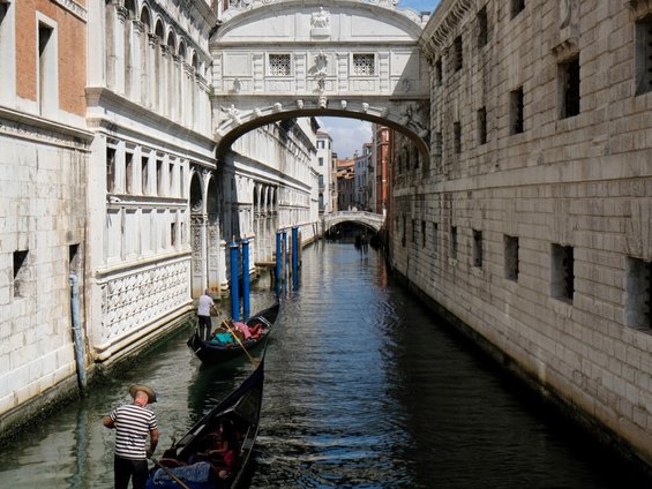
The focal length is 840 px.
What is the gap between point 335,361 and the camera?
15.6 meters

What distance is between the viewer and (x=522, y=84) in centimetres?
1299

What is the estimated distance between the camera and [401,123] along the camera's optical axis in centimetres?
2285

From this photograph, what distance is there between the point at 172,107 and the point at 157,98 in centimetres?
142

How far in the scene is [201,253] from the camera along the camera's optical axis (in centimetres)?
2272

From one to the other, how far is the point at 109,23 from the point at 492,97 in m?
6.73

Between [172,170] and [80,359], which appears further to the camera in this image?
[172,170]

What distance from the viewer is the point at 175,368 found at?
14718 millimetres

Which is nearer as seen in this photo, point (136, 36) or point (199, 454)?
point (199, 454)

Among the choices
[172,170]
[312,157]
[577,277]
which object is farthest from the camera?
[312,157]

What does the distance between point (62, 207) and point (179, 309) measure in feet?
24.5

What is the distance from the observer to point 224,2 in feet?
83.4

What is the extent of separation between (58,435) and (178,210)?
9.26m

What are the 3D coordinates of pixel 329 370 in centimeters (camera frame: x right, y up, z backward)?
(6, -221, -1476)

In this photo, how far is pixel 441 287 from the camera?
822 inches

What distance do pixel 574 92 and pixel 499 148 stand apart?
3.57 m

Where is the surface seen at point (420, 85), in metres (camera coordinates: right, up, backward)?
(2.56, 4.30, -22.49)

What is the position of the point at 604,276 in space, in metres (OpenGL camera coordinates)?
(3.12, -0.36, -9.34)

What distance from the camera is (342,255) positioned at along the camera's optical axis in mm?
50534

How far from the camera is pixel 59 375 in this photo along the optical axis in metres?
11.5

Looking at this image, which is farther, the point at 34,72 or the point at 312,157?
the point at 312,157

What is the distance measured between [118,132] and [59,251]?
3.10 m

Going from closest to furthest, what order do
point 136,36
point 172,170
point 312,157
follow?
point 136,36, point 172,170, point 312,157
